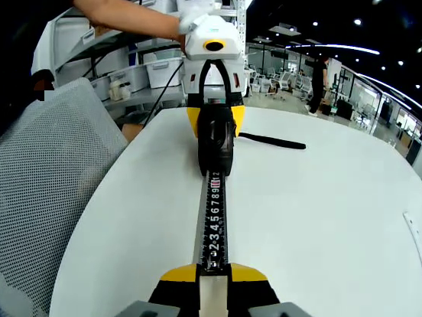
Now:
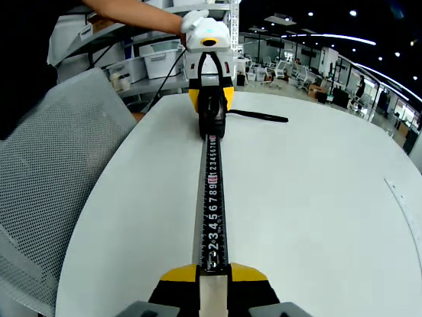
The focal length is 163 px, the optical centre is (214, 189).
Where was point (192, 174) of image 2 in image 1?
[188, 228]
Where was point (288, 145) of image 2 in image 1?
[307, 181]
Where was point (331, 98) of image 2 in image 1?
[335, 110]
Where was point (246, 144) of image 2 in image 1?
[258, 181]
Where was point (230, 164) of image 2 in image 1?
[238, 214]
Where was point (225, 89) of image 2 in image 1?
[233, 108]
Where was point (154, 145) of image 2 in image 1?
[143, 178]
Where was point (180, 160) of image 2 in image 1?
[174, 205]
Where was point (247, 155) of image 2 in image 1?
[260, 199]
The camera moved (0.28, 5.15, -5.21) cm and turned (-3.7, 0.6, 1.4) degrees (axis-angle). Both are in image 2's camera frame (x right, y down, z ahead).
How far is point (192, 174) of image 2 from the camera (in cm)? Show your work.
In image 1: (188, 228)
Lens distortion: small
Without the rotation = (188, 228) rotated by (3.7, -0.6, -1.4) degrees = (187, 218)
Parallax in y = 218 - 174 = 44 px
Pixels from centre = 218 - 189 = 29 px
Depth = (focal length * move down - pixels from centre * move ahead) / parallax = (163 * 5.15 - 29 * (-5.21)) / 44 = (839.45 - (-151.09)) / 44 = 990.54 / 44 = 22.5 cm
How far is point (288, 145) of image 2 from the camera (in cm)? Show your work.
In image 1: (307, 181)
Lens distortion: too large to triangulate
Depth by eye ≈ 27.2 cm
